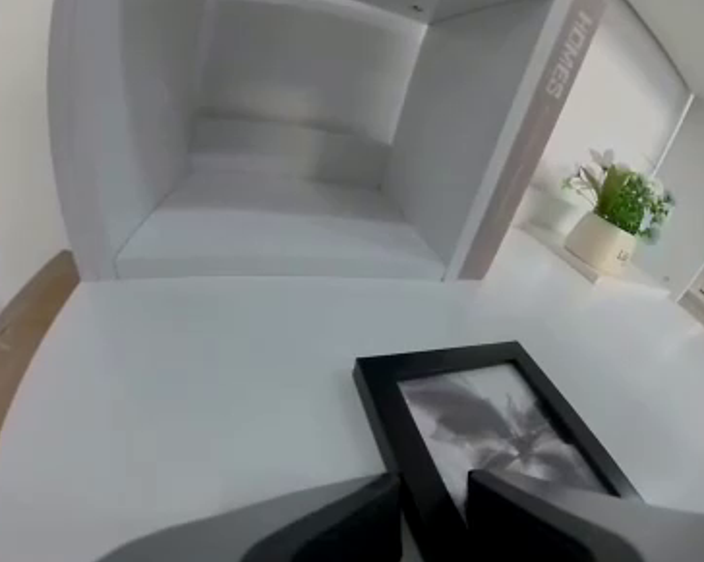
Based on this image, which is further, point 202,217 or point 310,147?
point 310,147

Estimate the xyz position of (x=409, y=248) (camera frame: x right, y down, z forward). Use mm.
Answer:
(52, -31, 269)

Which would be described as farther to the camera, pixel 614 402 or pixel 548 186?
pixel 548 186

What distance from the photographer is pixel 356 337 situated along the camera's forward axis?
0.177 m

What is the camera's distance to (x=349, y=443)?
0.381ft

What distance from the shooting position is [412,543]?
79 millimetres

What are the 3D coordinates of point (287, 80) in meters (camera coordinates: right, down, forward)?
(-0.091, -0.250, 0.348)

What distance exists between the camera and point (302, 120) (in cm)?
37.8

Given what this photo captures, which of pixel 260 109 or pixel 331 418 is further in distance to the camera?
pixel 260 109

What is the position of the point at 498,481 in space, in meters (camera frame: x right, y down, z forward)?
(0.045, 0.066, 0.073)

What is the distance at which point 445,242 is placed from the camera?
0.254 m

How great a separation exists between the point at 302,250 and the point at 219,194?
0.476 ft

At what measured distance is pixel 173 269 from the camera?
205 mm

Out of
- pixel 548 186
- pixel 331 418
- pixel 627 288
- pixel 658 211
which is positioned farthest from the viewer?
pixel 548 186

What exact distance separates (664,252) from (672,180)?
0.193m

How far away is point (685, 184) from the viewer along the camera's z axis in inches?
16.34

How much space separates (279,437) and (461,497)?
0.084 m

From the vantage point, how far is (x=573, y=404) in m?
0.141

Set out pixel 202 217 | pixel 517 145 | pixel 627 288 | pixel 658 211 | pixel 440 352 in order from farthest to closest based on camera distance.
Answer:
pixel 627 288 → pixel 658 211 → pixel 202 217 → pixel 517 145 → pixel 440 352

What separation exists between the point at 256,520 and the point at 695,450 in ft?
0.989

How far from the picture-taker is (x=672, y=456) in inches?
3.91

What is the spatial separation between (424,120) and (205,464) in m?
0.347

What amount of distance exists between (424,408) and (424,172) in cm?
24.9
